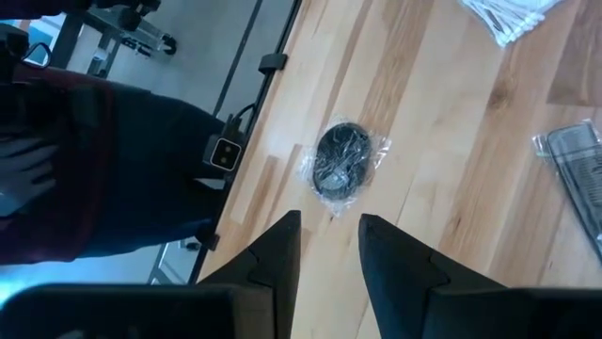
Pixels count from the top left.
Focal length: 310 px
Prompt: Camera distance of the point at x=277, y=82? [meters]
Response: The point at x=277, y=82 sits about 0.490 meters away.

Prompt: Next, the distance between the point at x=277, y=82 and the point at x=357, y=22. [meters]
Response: Roughly 0.150 meters.

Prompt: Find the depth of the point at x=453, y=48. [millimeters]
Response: Around 325 millimeters.

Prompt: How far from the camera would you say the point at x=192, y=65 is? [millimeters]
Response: 2467 millimeters, roughly.

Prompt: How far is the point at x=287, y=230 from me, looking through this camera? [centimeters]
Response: 8.7 centimeters or so.

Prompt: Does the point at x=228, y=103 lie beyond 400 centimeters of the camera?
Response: nope

